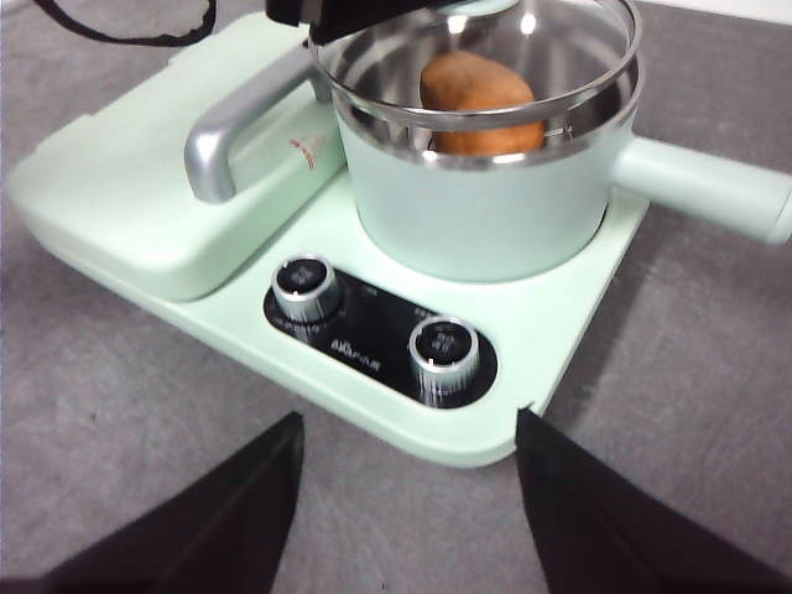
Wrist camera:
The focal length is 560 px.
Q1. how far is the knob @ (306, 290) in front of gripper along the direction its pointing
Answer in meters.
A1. 0.167

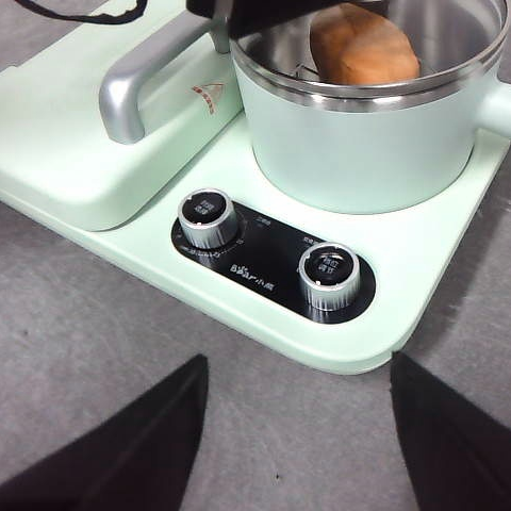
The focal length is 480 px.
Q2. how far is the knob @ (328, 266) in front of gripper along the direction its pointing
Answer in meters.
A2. 0.135

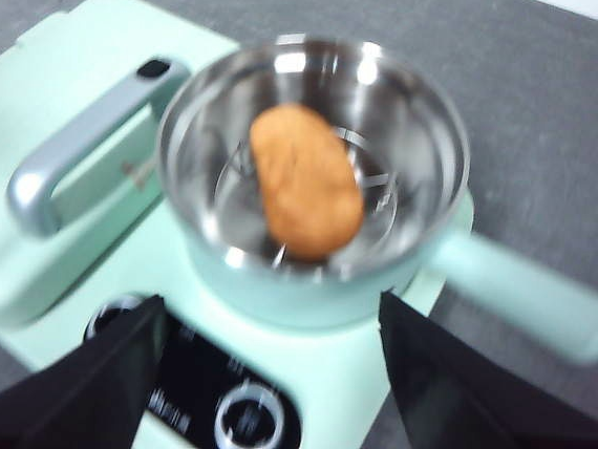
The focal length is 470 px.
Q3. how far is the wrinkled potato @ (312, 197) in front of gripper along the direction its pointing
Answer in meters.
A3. 0.107

